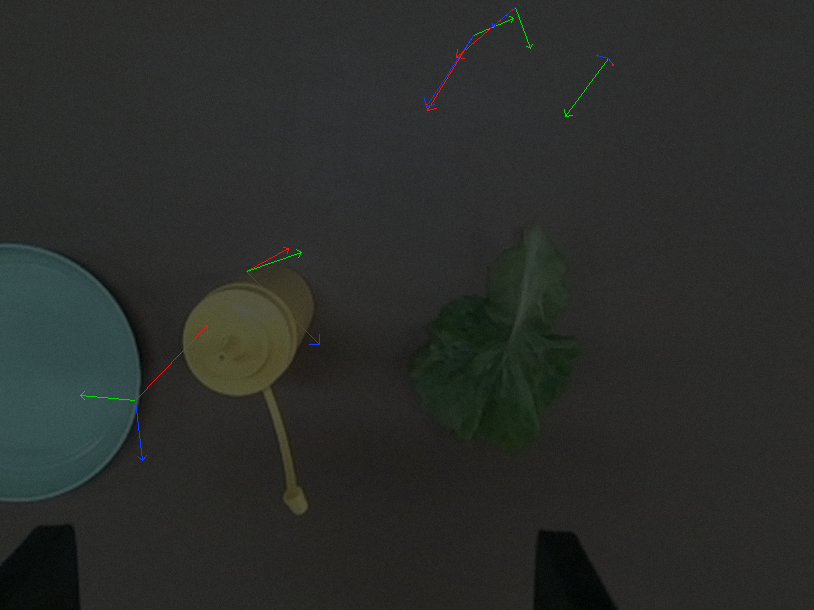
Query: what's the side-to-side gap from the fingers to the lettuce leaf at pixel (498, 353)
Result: 11.4cm to the right
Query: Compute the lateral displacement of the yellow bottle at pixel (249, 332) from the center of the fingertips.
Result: 5.2cm to the left
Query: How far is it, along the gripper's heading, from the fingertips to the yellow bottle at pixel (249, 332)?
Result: 27.3cm
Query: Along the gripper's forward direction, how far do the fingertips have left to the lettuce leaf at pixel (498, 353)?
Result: 41.3cm
